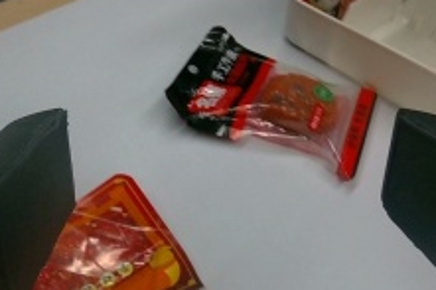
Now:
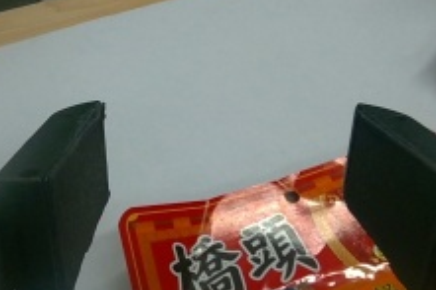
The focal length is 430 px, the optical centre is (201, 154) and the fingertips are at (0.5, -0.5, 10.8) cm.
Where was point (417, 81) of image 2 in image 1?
[146, 119]
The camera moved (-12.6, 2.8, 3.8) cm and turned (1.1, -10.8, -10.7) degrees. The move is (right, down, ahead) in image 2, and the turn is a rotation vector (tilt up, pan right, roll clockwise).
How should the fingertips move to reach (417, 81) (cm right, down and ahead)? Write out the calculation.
Same point in image 1: (146, 119)
Lens distortion: small
Without the rotation = (146, 119) rotated by (-1.1, 10.8, 10.7) degrees = (234, 125)
Parallax in x = 234 - 417 = -183 px
Pixels from centre = 234 - 201 = 33 px
Depth = (focal length * move right - pixels from centre * move ahead) / parallax = (430 * (-12.6) - 33 * 3.8) / (-183) = (-5418 - 125.4) / (-183) = -5543.4 / (-183) = 30.3 cm
Right of the camera: about 15.4 cm
Down from the camera: about -5.2 cm
Offset = (right, down, depth) - fingertips = (15.4, -5.2, 30.3) - (0.5, -0.5, 10.8) = (14.9, -4.7, 19.5) cm
Between the fingers? no
